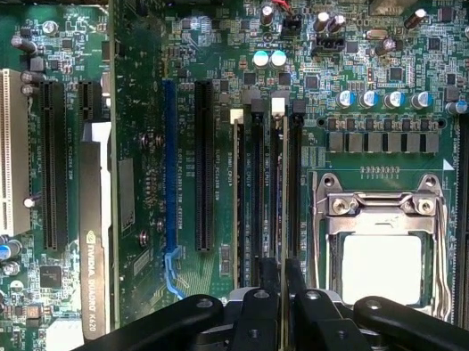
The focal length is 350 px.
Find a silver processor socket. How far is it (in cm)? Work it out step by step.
Location: (382, 265)
Endpoints: (327, 246), (446, 246)
Size in the image = 446 − 327 = 119 px
True size ≈ 6.5 cm
Depth = focal length × true size / size in the image = 350 × 6.5 / 119 = 19.1 cm
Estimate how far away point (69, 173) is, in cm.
19.1
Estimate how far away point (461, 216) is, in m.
0.192
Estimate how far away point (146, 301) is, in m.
0.153
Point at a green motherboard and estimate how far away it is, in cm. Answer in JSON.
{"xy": [379, 59], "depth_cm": 19.0}
